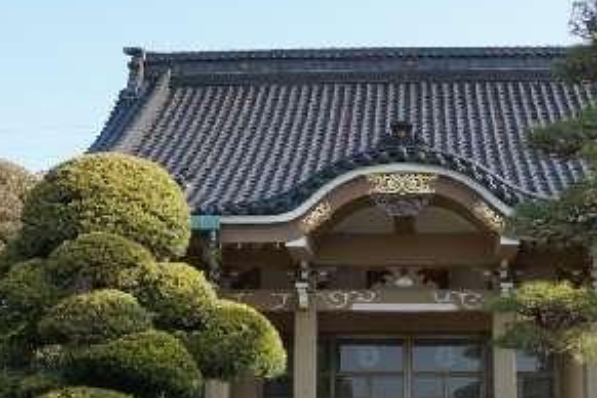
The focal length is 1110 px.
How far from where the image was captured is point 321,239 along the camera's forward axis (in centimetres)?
1746

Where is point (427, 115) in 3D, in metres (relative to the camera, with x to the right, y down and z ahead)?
(2.61, -1.68, 22.51)

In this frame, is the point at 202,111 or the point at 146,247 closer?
the point at 146,247

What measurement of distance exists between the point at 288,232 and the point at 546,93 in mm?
9305

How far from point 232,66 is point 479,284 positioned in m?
9.39

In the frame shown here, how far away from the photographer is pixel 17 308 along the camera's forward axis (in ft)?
44.3

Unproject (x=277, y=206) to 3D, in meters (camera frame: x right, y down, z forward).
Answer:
(-0.30, 0.11, 16.33)

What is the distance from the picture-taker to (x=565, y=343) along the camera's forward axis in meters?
12.7

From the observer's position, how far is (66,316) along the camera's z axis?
1273cm

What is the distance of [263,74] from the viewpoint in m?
24.6

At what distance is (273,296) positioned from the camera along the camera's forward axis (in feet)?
56.4

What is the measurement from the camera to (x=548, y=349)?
42.0ft

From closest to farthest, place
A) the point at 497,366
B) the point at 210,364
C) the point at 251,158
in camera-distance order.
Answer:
the point at 210,364
the point at 497,366
the point at 251,158

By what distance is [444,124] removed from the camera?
2197 cm

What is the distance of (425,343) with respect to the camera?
62.2 feet

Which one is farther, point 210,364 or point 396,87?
point 396,87

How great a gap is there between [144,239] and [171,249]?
44 cm

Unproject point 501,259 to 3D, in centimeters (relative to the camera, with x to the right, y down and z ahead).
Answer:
(307, 91, 1669)

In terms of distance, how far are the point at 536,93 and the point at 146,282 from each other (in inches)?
493

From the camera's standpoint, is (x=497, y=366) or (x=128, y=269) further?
(x=497, y=366)

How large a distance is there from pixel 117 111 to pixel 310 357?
347 inches

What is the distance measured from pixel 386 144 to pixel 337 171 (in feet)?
2.91

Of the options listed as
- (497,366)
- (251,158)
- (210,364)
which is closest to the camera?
(210,364)
